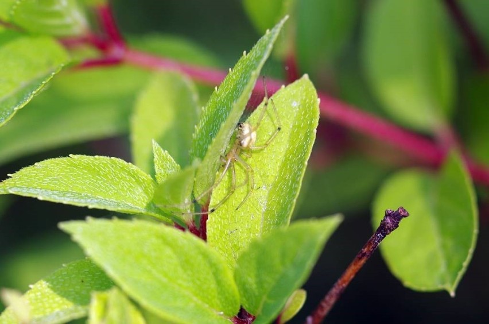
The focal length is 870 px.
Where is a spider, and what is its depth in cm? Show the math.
Pixel: (234, 157)
Edge pixels: (208, 213), (272, 99)
Size in the image = √((272 - 208)² + (213 - 99)²) = 131 px
True size ≈ 1.9 cm
Depth = focal length · true size / size in the image = 870 · 1.9 / 131 = 12.6 cm
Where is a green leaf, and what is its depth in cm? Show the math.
Pixel: (267, 172)
Edge pixels: (226, 258), (310, 83)
Size in the image = √((310 - 226)² + (258 - 83)²) = 194 px
True size ≈ 2.6 cm
Depth = focal length · true size / size in the image = 870 · 2.6 / 194 = 11.7 cm
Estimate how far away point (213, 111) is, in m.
0.11
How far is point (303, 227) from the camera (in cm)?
9.5
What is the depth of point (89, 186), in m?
0.11
